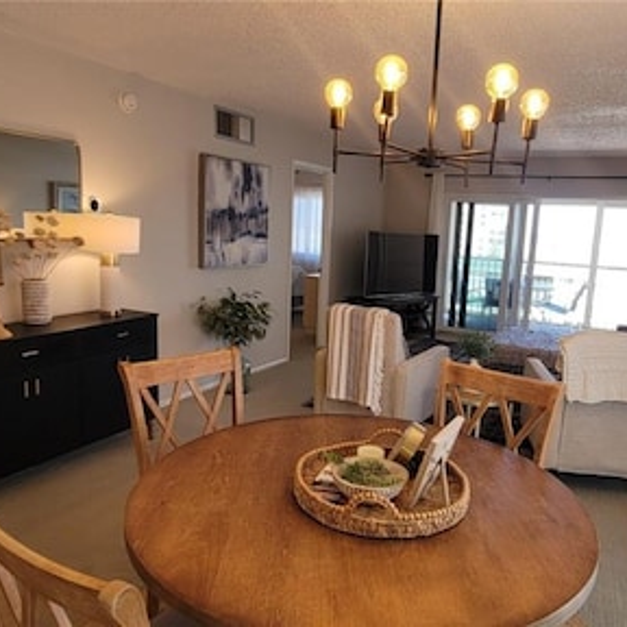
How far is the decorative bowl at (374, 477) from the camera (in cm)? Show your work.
Opposite edges: (332, 473), (408, 478)
Physical size: about 19.0 cm
Size in pixels = sqrt((408 - 332)^2 + (478 - 473)^2) = 76 px
Focal length: about 560 px
Distance = focal length * physical size / size in pixels = 560 * 19.0 / 76 = 140.0 cm
